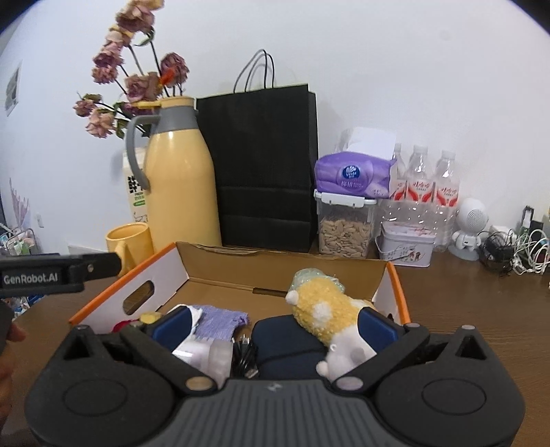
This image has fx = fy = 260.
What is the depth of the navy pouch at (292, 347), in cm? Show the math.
Actual size ≈ 6.9 cm
Edges: (255, 349), (324, 346)
Size in pixels = √((324 - 255)² + (349 - 346)²) = 69 px
Depth = focal length · actual size / size in pixels = 260 · 6.9 / 69 = 26.0 cm
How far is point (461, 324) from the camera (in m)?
0.281
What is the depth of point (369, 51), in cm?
40.4
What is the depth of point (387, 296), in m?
0.278
